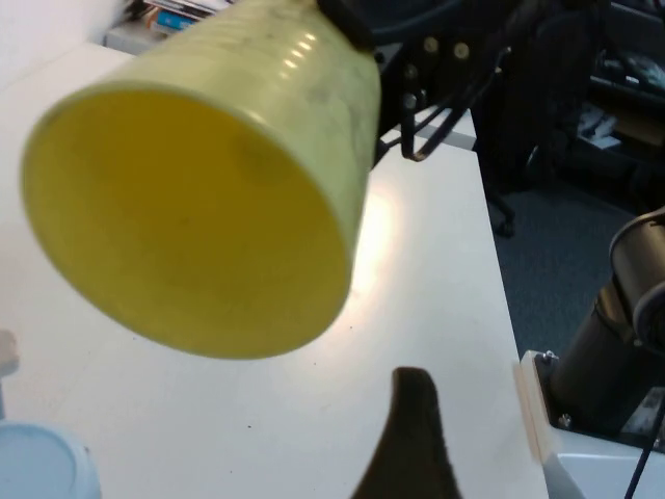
Which of these two is further from the camera: the surface at <627, 475>, the surface at <430, 271>? Answer: the surface at <430, 271>
Which of these two is further from the camera: the surface at <219, 90>, the surface at <141, 367>? Answer: the surface at <141, 367>
Which of these two is further from the camera: the surface at <23, 447>, the surface at <497, 300>? Answer: the surface at <497, 300>
Can you tell how far the surface at <536, 256> is from the camera? Round it. Answer: 230 cm
How far is the surface at <141, 367> located from the surface at <23, 447>? Round it. Answer: 25 cm
Could you work out the distance between the surface at <627, 475> and the surface at <497, 300>? Round it. Answer: 25 cm
